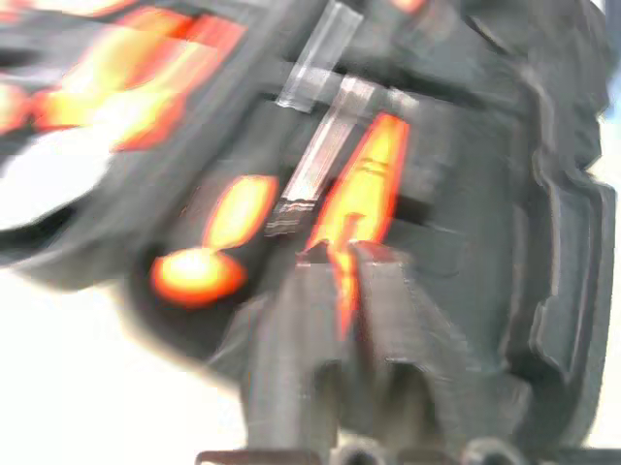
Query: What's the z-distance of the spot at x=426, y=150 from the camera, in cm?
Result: 14.1 cm.
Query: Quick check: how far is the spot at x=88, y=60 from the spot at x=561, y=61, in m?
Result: They're about 0.208 m apart.
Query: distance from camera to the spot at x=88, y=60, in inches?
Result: Around 6.5 in.
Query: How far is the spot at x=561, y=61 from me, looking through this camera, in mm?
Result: 170 mm or so.
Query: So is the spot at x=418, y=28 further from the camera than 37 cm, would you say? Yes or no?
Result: no
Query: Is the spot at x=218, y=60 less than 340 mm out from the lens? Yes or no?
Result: yes
